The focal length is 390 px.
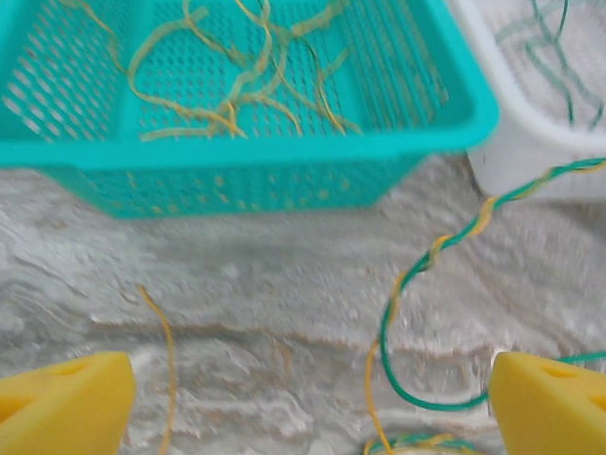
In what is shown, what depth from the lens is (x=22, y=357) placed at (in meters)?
0.22

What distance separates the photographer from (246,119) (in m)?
0.32

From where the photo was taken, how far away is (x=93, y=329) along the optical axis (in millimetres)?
229

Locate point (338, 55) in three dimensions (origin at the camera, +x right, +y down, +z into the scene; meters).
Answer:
(0.033, -0.163, 0.371)

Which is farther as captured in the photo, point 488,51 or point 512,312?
point 512,312

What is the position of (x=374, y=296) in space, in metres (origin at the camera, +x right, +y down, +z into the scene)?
(0.046, 0.044, 0.253)

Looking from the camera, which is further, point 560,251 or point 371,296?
point 560,251

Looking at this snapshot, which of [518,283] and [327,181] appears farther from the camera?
[518,283]

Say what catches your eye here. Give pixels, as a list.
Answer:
- single yellow strand [171,365]

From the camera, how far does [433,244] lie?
27.7 cm

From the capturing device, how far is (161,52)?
14.03 inches

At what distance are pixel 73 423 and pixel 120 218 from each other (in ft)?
0.71

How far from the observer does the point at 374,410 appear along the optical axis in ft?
0.71

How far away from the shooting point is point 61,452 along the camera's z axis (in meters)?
0.07

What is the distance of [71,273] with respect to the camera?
0.806 feet

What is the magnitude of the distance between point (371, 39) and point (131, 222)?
0.24 m

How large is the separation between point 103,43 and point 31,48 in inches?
3.72

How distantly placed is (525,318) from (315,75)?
25.9 centimetres
